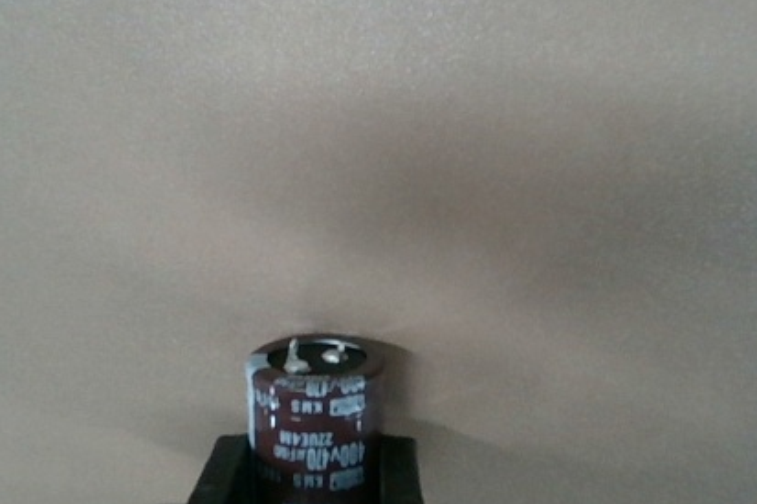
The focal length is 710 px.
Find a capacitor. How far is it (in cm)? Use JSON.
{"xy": [318, 400], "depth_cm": 14.1}
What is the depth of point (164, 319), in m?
0.173
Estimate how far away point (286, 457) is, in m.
0.144
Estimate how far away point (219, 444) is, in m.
0.155
